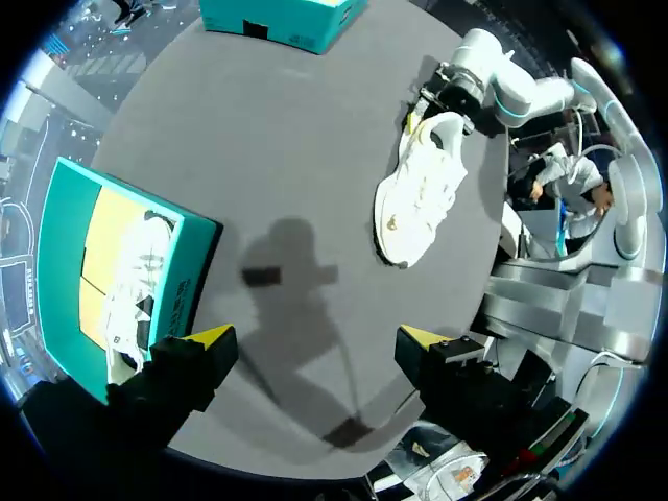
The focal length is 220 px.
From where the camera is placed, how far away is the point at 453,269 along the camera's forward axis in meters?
0.43

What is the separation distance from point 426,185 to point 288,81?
0.31 metres

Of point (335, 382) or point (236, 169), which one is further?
point (335, 382)

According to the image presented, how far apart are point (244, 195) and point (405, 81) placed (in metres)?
0.44

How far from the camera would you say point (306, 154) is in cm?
34.2

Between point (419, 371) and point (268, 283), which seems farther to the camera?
point (268, 283)

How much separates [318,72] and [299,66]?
0.04 m

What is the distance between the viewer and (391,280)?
0.39 metres

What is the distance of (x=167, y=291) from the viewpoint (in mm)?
191

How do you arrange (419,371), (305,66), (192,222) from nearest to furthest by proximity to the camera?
(419,371) < (192,222) < (305,66)

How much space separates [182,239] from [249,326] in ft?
0.66

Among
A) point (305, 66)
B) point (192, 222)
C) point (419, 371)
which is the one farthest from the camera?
point (305, 66)

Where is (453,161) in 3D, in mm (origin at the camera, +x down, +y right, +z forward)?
(-137, 196, 281)

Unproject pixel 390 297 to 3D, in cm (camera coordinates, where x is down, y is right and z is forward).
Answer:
(9.0, 12.0, 39.5)

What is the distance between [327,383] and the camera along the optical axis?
0.38 meters

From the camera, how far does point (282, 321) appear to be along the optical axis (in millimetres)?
351

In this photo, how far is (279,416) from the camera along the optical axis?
360mm

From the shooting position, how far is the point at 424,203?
1.002 ft

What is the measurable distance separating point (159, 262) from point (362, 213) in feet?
1.08

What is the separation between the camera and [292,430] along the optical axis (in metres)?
0.37

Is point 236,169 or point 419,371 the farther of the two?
point 236,169

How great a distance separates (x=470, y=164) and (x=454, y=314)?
14.42 inches

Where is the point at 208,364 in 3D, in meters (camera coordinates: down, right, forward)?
(0.047, -0.048, 0.072)
